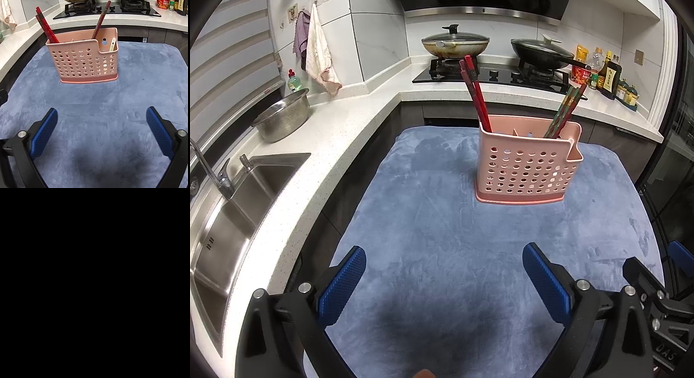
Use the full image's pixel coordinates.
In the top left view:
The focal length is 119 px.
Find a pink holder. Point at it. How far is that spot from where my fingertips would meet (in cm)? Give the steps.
Where the fingertips would meet: pixel (103, 109), depth ~ 12.9 cm
Pink holder: pixel (82, 61), depth ~ 30.7 cm
Forward = object depth - fingertip depth = 30.7 - 12.9 = 17.8 cm
Right of the fingertips ~ -5.4 cm
Down from the fingertips ~ -7.7 cm
Straight-line distance = sqrt(forward**2 + right**2 + down**2) = sqrt(17.8**2 + (-5.4)**2 + (-7.7)**2) = 20.1 cm
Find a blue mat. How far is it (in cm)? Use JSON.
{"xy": [149, 82], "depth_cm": 34.7}
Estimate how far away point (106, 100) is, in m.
0.32
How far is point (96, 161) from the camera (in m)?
0.21
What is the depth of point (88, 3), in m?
0.83
